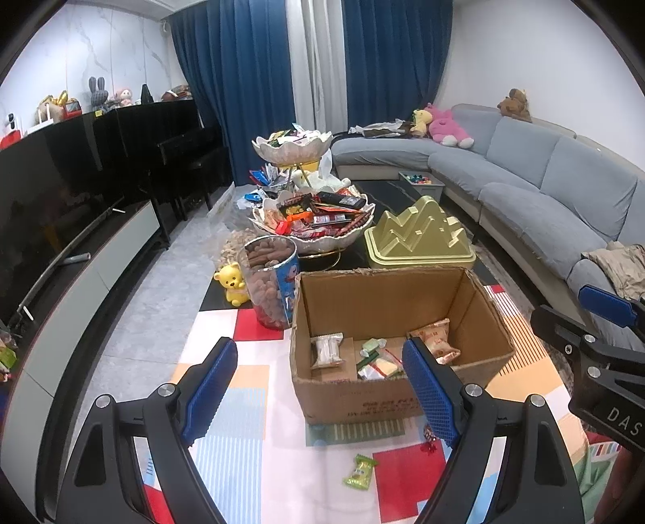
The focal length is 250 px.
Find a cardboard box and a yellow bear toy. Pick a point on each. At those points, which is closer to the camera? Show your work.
Cardboard box: pixel (361, 304), depth ≈ 34.8 cm
Yellow bear toy: pixel (229, 275), depth ≈ 46.2 cm
Comparison: 34.8 < 46.2
Answer: cardboard box
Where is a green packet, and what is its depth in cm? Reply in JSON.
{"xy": [359, 479], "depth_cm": 22.3}
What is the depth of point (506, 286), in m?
1.01
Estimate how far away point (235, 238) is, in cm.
52.5
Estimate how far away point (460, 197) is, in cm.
137.2
